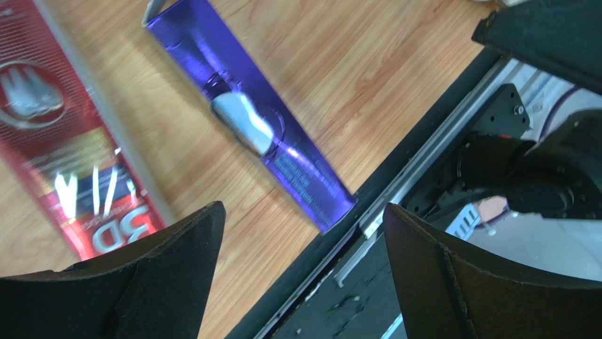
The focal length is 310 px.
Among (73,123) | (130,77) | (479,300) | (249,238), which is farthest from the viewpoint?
(249,238)

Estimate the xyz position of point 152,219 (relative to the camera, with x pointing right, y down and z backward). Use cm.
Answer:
(-10.0, 3.0, -19.9)

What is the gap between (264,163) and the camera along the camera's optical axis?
213 mm

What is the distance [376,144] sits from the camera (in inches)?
11.98

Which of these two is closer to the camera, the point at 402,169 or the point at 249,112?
the point at 249,112

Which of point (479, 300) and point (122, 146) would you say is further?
point (122, 146)

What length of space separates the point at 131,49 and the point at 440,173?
0.309m

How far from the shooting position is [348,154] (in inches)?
11.58

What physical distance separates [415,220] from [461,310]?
0.045 metres

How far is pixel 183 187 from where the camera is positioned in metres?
0.240

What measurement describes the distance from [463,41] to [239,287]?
1.111ft

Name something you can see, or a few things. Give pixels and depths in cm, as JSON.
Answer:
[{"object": "purple carton", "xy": [247, 120], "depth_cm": 20.1}]

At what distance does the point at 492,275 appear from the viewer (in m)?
0.067

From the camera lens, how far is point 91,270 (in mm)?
68

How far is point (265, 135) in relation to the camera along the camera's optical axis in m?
0.207

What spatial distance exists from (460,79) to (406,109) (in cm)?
8.8

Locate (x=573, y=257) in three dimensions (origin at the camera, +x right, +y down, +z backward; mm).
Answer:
(435, 138, -490)

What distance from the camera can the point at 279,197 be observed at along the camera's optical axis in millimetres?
275
